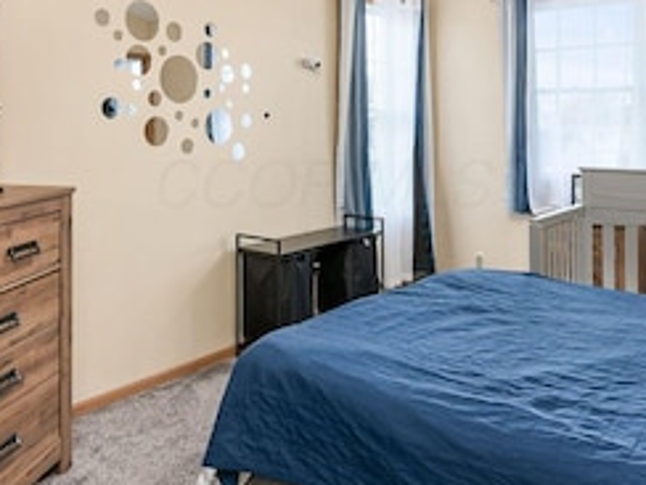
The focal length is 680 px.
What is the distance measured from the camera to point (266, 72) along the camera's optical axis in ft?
12.8

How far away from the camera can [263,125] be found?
3.92 metres

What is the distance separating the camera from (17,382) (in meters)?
2.25

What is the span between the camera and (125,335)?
324cm

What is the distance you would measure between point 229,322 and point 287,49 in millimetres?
1648

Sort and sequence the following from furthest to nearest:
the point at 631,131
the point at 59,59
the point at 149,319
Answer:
the point at 631,131, the point at 149,319, the point at 59,59

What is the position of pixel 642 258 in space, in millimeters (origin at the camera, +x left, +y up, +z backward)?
(-1673, -62, -3596)

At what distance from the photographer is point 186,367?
3585mm

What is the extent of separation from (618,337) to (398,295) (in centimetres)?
74

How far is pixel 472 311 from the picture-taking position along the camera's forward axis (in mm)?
2340

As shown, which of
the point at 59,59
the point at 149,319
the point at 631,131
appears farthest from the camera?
the point at 631,131

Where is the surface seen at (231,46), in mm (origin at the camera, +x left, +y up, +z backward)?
(498, 1087, -3638)

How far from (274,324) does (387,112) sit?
1872 mm

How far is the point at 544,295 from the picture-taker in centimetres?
251

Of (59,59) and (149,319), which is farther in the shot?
(149,319)

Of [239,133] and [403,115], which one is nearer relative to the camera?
[239,133]

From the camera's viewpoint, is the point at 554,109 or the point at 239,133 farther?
the point at 554,109

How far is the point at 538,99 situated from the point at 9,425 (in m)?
3.82

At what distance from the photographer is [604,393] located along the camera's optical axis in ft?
5.45

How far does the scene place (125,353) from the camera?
128 inches

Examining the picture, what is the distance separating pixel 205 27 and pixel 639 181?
7.79 ft

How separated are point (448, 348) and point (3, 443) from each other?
1.42m

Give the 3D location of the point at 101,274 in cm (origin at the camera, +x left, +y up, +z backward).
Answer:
(100, -12, -311)
